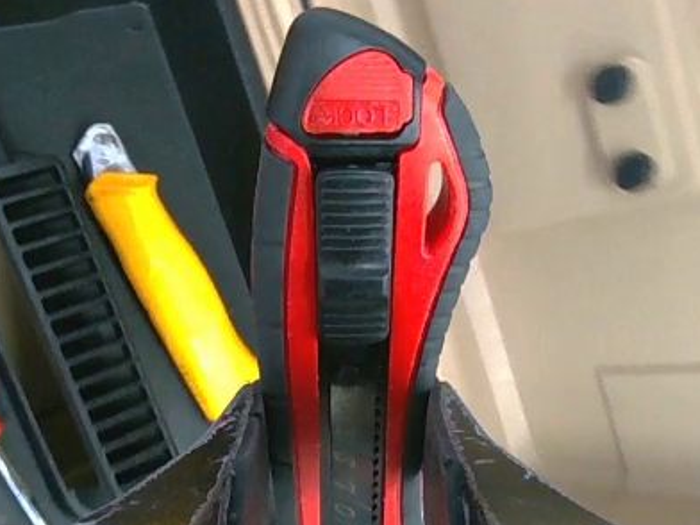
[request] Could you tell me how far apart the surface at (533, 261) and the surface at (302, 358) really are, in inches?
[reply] roughly 7.5 in
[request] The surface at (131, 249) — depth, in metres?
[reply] roughly 0.283 m
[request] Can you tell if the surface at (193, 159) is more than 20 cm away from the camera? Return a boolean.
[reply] true
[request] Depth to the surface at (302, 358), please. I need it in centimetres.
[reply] roughly 12.2 cm
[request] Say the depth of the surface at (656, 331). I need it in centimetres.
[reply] roughly 26.2 cm
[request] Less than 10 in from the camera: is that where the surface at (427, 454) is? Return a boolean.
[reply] true
